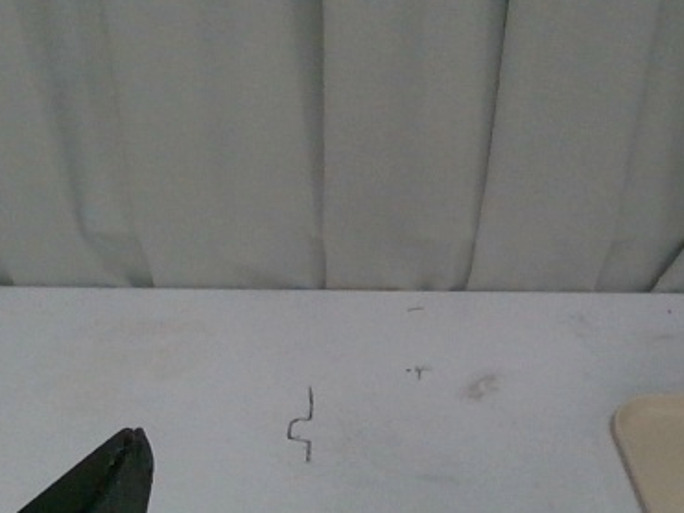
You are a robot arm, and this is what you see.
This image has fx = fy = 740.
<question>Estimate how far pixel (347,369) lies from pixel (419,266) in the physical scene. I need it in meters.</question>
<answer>0.115 m.</answer>
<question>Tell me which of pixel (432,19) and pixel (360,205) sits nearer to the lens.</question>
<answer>Pixel (432,19).</answer>
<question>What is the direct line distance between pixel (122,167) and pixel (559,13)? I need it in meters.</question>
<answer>0.323 m.</answer>
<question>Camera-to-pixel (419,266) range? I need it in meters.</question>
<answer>0.595 m.</answer>
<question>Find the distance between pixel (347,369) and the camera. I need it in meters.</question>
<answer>0.528 m.</answer>
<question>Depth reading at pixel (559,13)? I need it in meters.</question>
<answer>0.468 m.</answer>
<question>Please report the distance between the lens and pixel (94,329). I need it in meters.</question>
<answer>0.572 m.</answer>
